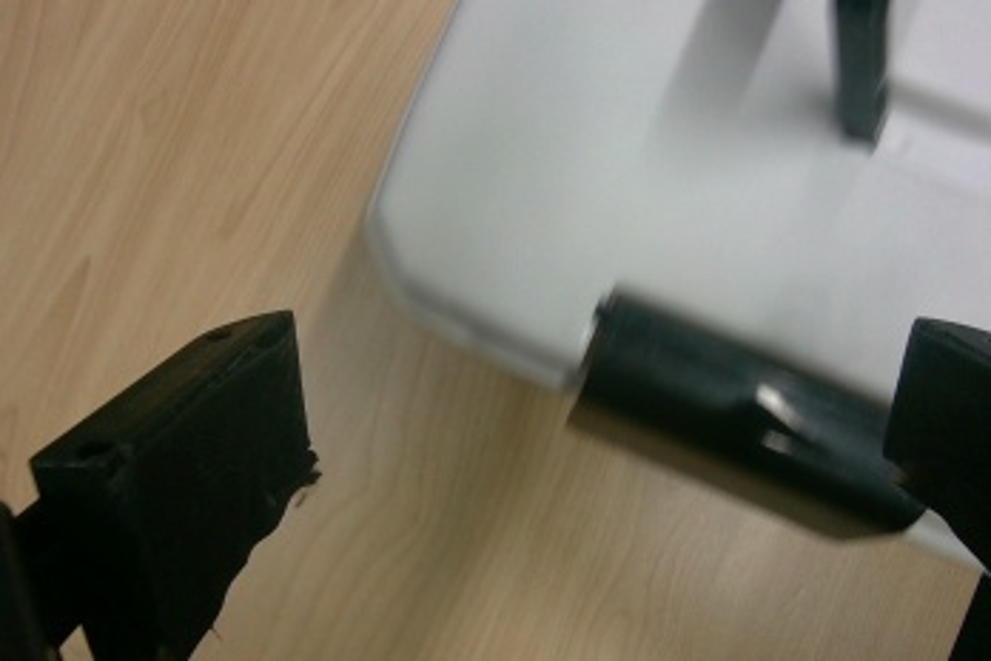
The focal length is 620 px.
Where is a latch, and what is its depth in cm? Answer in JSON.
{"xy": [741, 428], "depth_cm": 11.1}
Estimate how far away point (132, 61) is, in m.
0.287
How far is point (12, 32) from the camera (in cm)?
29.1
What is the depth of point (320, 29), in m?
0.284
